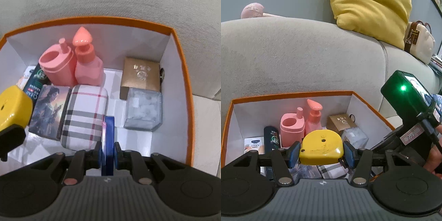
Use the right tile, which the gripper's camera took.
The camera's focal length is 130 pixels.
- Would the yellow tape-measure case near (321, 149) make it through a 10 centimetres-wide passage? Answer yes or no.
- yes
